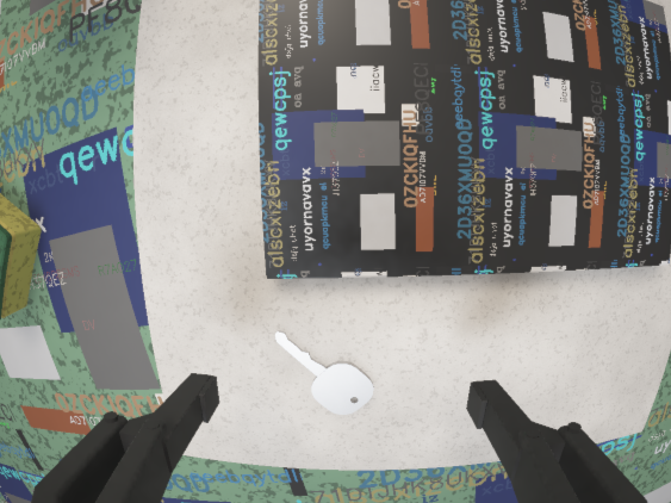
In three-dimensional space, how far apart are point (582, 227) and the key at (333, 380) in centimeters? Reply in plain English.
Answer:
My estimate is 13.8 cm.
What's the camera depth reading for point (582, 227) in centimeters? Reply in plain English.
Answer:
The camera is 14.9 cm from point (582, 227).
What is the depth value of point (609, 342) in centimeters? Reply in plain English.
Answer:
Its depth is about 17.4 cm.
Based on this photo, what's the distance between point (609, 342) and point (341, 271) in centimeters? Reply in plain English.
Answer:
The distance is about 15.8 cm.
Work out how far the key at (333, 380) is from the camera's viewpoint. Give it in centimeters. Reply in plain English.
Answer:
Depth: 18.0 cm.
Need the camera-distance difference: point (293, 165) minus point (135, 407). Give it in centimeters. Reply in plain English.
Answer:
Close to -4.7 cm.
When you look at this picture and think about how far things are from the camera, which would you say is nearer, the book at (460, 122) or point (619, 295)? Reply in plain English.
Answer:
The book at (460, 122).
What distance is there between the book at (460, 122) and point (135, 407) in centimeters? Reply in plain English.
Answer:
Roughly 23.0 cm.
